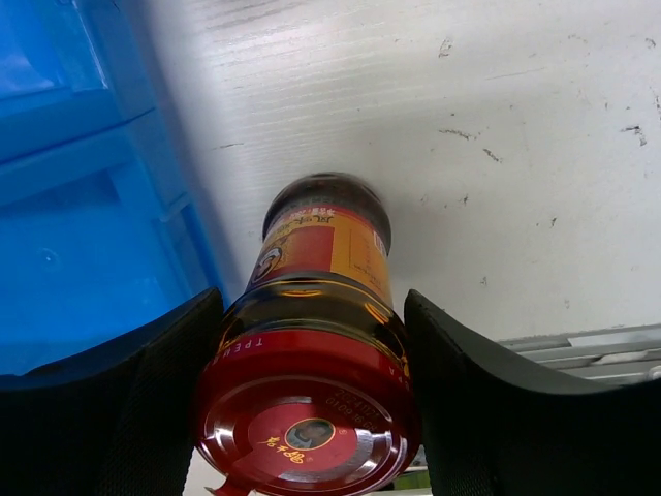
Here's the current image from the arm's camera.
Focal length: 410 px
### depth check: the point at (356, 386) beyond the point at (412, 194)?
No

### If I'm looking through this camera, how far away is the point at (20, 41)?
Around 0.184 m.

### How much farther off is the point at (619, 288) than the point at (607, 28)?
It's 0.067 m deeper.

